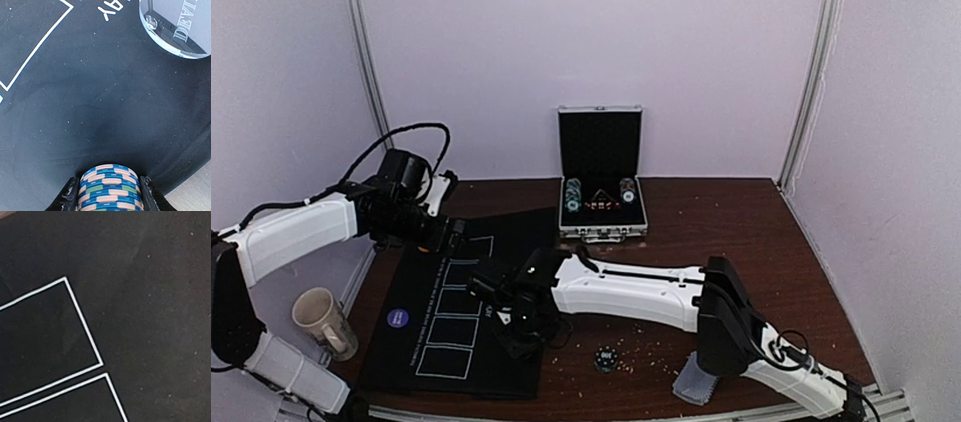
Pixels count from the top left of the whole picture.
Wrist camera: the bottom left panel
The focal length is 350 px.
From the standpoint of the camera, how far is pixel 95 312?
0.257 m

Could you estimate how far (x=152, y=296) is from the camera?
0.260 m

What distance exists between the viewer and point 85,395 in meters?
0.237

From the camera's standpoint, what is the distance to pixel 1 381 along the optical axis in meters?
0.238

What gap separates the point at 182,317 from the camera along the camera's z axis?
0.255 m

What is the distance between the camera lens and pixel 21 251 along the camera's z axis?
0.272 metres

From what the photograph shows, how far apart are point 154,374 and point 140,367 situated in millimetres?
11

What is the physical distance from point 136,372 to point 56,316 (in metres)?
0.071

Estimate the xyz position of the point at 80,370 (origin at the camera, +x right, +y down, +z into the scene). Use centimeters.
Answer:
(-1.7, 3.8, 24.3)

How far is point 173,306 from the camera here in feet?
0.845

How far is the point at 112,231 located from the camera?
276 mm

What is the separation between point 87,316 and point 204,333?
87mm

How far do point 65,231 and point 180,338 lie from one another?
122mm

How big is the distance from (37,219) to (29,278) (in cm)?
5.4

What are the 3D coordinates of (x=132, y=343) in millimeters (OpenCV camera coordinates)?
(19, 19, 250)

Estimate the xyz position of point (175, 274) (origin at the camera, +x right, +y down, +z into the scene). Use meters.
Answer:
(0.054, -0.033, 0.264)

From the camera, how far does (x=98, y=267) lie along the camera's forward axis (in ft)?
0.875
